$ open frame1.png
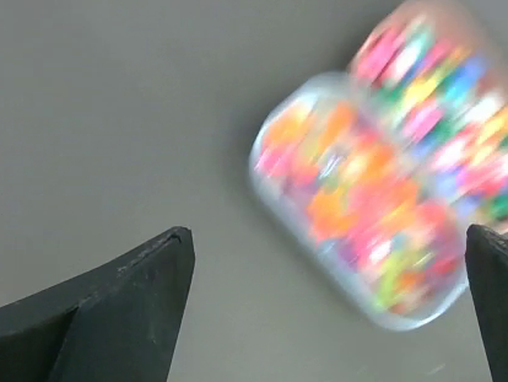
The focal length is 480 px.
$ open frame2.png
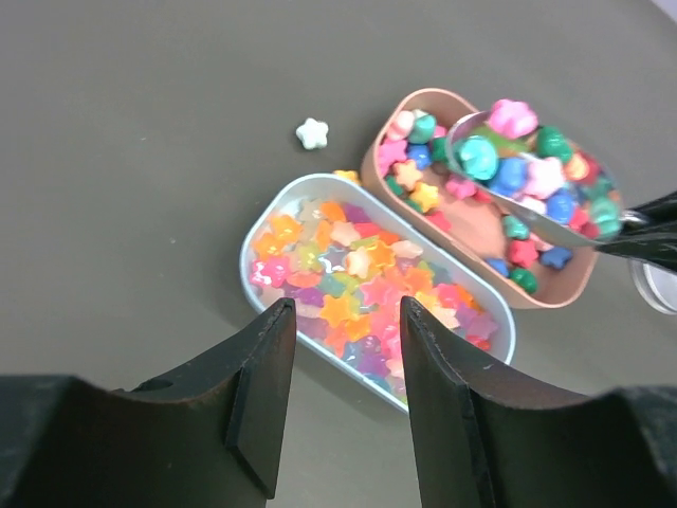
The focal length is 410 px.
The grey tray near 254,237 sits 12.4 cm from the gripper's fingertips.
